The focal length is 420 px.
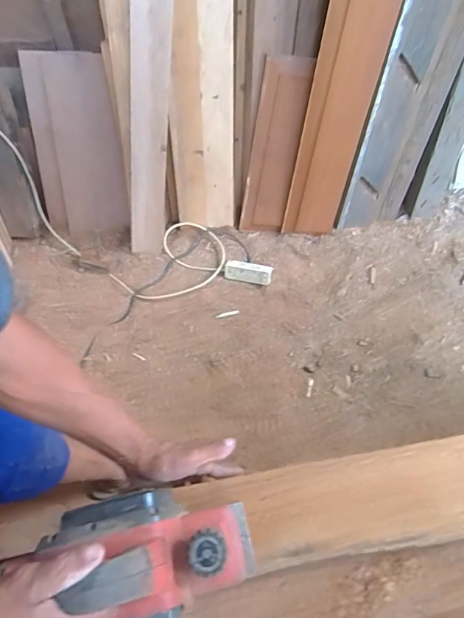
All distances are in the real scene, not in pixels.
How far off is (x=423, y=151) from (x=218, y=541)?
1488 millimetres

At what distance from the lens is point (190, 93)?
118.6cm

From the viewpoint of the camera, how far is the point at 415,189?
62.43 inches

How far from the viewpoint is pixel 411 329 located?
4.748 feet

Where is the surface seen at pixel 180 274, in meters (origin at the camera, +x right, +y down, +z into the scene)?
(-0.182, -0.129, 1.446)

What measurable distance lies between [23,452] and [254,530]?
39.6cm

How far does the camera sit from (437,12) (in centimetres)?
110.9

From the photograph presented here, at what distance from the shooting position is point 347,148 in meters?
1.37

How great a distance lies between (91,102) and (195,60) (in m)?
0.35

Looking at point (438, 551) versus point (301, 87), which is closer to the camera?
point (438, 551)

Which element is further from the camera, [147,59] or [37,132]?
[37,132]

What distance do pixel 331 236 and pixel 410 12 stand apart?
71.6 centimetres

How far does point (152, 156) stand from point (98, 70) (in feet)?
0.89

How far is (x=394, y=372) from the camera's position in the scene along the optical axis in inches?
54.02

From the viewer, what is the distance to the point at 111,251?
1.46 m

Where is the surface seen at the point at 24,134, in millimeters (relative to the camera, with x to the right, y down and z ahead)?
(-696, -592, 1372)

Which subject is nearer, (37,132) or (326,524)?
(326,524)

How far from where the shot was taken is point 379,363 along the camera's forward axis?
138.8cm

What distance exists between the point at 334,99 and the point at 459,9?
0.39 meters

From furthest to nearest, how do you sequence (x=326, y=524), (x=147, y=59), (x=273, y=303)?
(x=273, y=303)
(x=147, y=59)
(x=326, y=524)

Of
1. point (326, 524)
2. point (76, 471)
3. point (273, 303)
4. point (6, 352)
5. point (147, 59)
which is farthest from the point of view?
point (273, 303)

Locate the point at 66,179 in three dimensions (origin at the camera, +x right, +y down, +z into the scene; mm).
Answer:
(-578, -459, 1434)

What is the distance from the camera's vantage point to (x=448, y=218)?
5.527 feet
